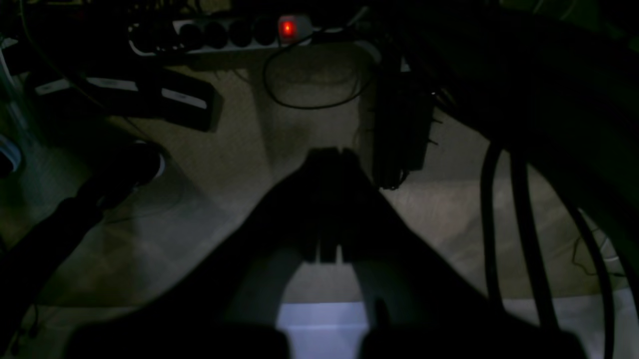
### Please report the distance between the lens and the power strip switch near (x=288, y=28). Tell me briefly.
Its depth is about 45.0 cm.

### What's the length of the vector from the spot at pixel (x=139, y=279) to the power strip switch near (x=288, y=28)? Tell me briefly.
I get 110.1 cm.

### Estimate the camera's range to the spot at pixel (x=38, y=166). Tell me briefly.
That's 74.3 cm.

### please estimate depth for the spot at pixel (x=311, y=148)
Tell me briefly.
70.0 cm, roughly.

### Could you tell me how far apart the spot at pixel (x=254, y=177) and the spot at pixel (x=346, y=71) really are? Tell me briefly.
I get 37.4 cm.

